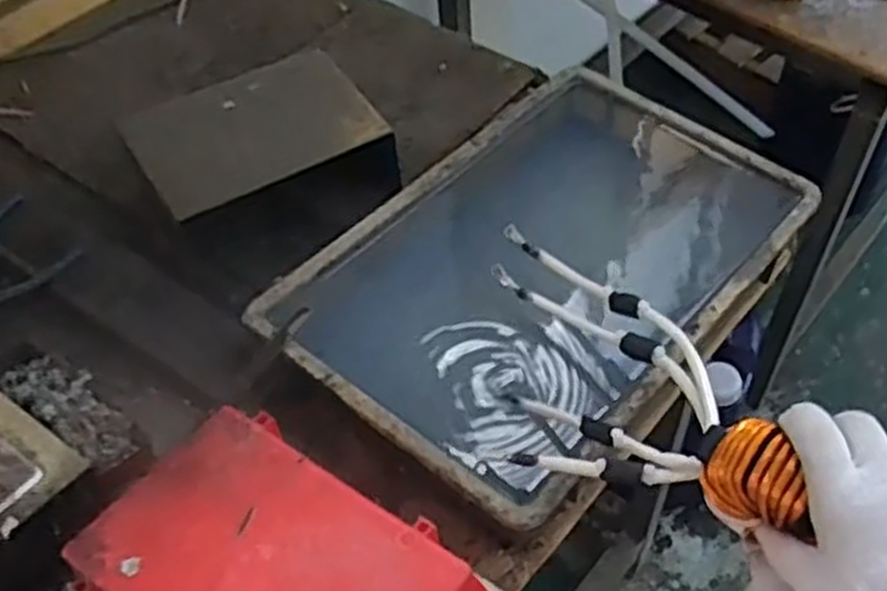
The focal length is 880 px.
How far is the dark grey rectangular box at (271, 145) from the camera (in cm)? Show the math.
Endpoints: (144, 174), (356, 86)
Real size ~ 21.4 cm
Apparent size = sqrt((356 - 144)**2 + (174 - 86)**2) = 230 px
Depth = focal length * real size / apparent size = 880 * 21.4 / 230 = 81.9 cm
